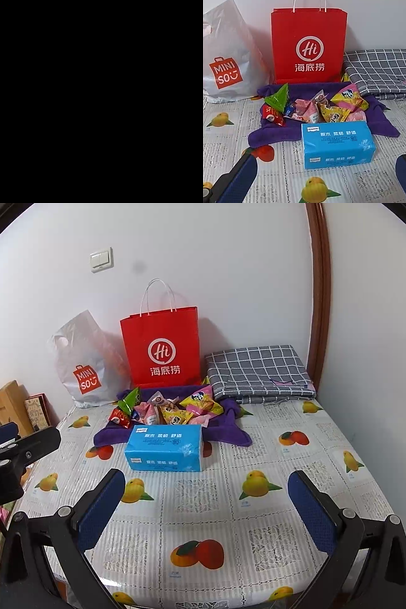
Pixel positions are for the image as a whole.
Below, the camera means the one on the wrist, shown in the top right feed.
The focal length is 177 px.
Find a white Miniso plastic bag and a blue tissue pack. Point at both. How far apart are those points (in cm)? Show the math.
White Miniso plastic bag: pixel (222, 59), depth ≈ 43.2 cm
Blue tissue pack: pixel (338, 145), depth ≈ 35.7 cm
Difference across the image ≈ 39.0 cm
Depth difference = 43.2 − 35.7 = 7.5 cm
Total distance = √(difference across the image² + depth difference²) = √(39.0² + 7.5²) = 39.7 cm
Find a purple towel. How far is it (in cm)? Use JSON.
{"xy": [269, 136], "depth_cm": 40.7}
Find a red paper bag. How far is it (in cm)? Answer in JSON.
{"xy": [308, 44], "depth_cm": 51.2}
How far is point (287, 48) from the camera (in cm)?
50.4
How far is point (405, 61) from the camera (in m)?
0.699
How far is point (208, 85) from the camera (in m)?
0.468
